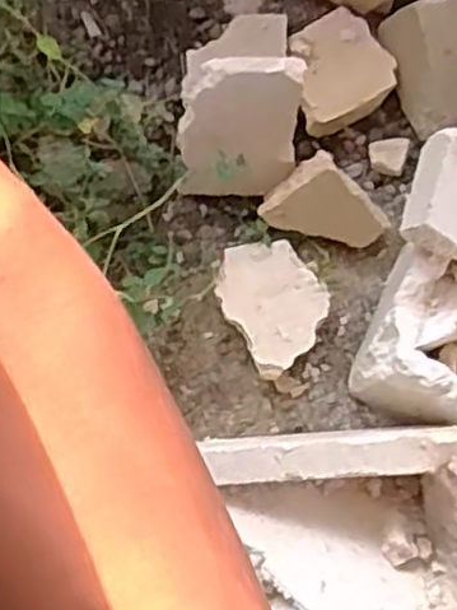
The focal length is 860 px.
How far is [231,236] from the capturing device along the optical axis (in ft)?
2.08

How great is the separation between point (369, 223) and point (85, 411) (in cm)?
44.3

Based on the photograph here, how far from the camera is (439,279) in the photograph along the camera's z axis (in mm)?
550

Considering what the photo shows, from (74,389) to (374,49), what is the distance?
1.687 ft

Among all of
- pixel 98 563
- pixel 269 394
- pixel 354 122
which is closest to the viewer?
pixel 98 563

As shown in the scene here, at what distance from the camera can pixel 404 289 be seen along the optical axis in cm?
53.5

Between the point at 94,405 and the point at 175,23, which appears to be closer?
the point at 94,405

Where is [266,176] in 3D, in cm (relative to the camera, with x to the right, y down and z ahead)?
(2.7, -9.1, 60.8)

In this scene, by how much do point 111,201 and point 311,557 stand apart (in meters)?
0.29

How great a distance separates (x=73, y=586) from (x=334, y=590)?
1.100 feet

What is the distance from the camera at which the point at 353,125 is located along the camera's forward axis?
0.66 meters

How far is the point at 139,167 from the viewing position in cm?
62.9

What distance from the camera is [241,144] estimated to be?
23.14 inches

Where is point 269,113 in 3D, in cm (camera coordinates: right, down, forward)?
(2.8, -13.0, 58.2)

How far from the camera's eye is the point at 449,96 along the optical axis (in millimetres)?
639

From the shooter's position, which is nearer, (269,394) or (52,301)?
(52,301)

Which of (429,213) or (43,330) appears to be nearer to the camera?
(43,330)

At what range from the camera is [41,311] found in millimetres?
201

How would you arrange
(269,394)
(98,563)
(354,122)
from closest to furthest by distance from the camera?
(98,563)
(269,394)
(354,122)

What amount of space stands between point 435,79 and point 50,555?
533 mm

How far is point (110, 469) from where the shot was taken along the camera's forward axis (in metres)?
0.20

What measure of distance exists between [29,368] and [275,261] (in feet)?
1.36

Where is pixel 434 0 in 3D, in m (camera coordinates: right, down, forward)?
(0.152, -0.225, 0.629)
